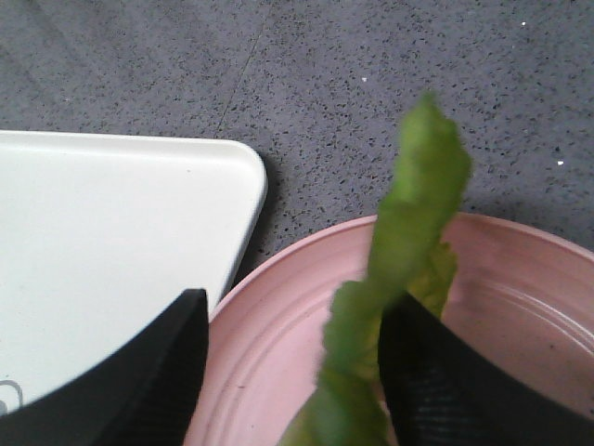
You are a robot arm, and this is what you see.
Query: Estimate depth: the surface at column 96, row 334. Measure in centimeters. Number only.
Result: 23
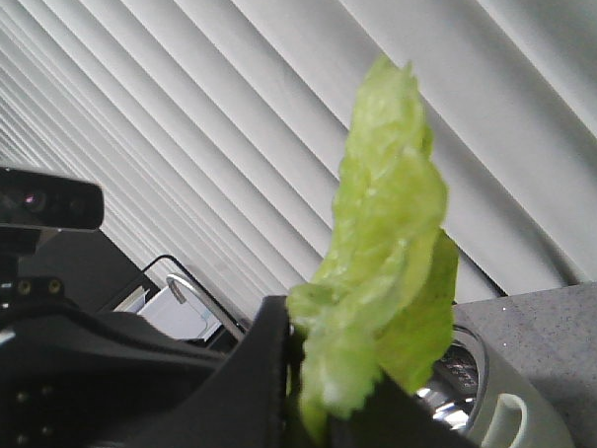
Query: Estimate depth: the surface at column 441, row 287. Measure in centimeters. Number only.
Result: 11
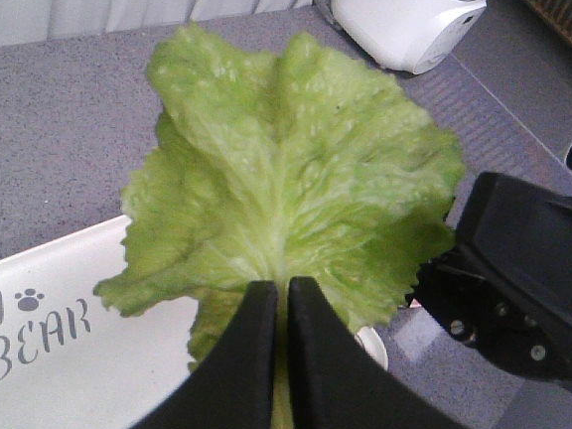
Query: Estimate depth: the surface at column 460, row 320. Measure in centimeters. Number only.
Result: 22
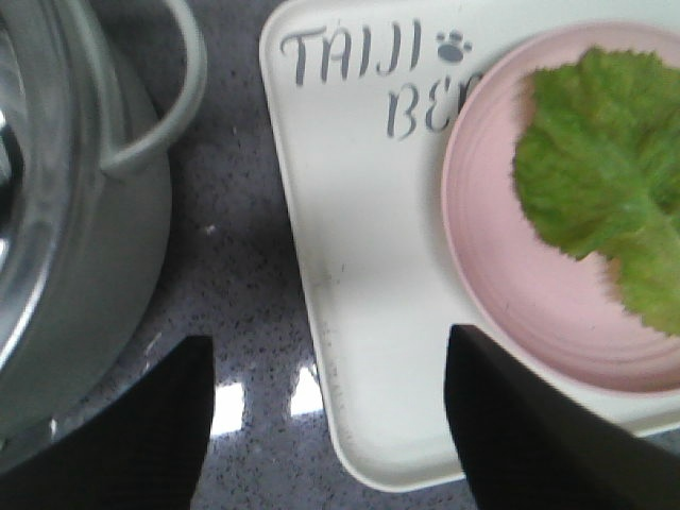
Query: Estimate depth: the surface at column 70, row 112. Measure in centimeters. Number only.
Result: 15
